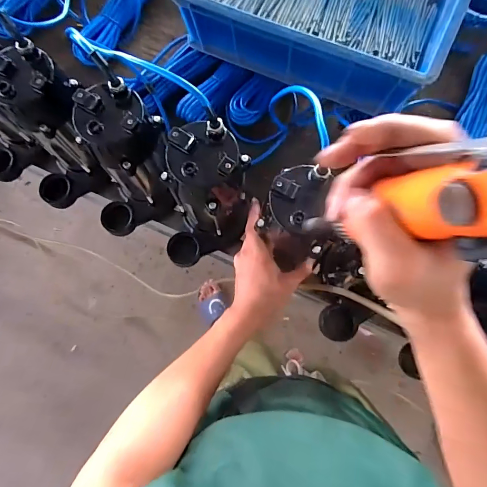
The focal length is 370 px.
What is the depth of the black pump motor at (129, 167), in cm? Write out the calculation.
Opposite edges: (101, 82), (142, 225)
Real size ≈ 21.3 cm
Size in pixels = √((142 - 101)² + (225 - 82)²) = 149 px
Distance from the camera = focal length · real size / size in pixels = 370 · 21.3 / 149 = 52.9 cm
